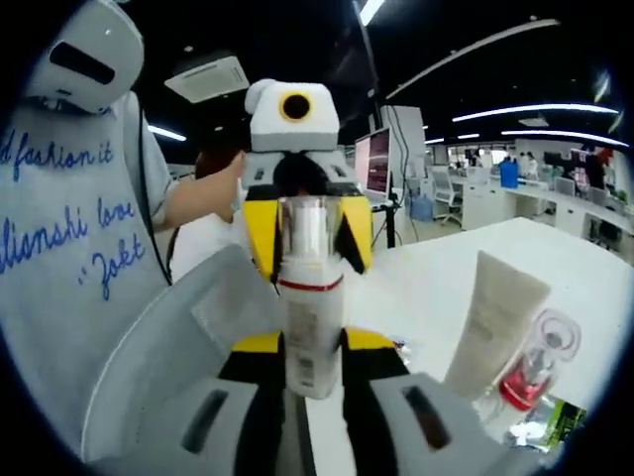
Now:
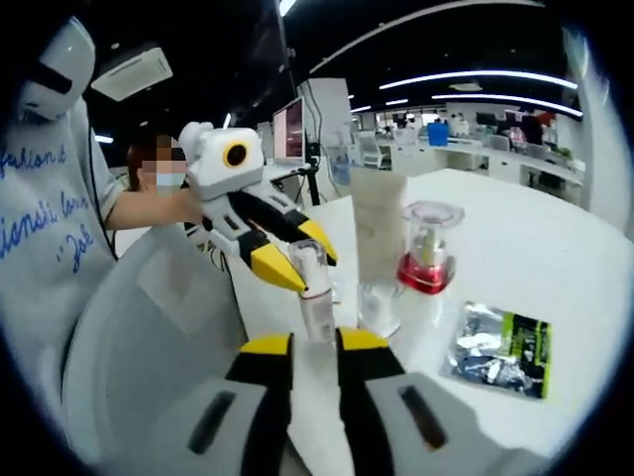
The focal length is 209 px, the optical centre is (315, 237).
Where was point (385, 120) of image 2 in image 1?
[457, 155]
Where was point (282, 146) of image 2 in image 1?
[364, 177]
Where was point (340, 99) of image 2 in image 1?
[415, 129]
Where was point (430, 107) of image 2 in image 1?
[500, 143]
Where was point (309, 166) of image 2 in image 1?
[392, 203]
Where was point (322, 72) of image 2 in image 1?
[397, 100]
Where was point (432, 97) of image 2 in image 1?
[502, 133]
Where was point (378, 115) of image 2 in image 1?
[450, 149]
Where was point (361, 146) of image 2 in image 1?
[434, 181]
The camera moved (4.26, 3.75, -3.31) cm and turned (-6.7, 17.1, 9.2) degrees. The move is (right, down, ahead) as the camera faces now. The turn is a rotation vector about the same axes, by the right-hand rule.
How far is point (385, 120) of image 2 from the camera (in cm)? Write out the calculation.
Match in image 1: (457, 155)
Lens distortion: too large to triangulate
Estimated depth ≈ 452.9 cm
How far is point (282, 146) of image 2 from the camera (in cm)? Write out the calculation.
Match in image 1: (364, 177)
Lens distortion: too large to triangulate
Estimated depth ≈ 78.5 cm
